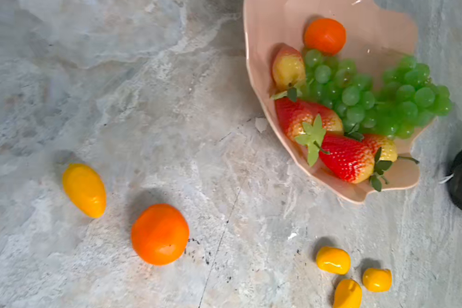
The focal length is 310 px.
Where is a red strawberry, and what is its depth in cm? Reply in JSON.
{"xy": [348, 158], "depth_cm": 29.2}
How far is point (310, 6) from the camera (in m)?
0.35
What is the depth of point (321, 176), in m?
0.29
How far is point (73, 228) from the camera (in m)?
0.23
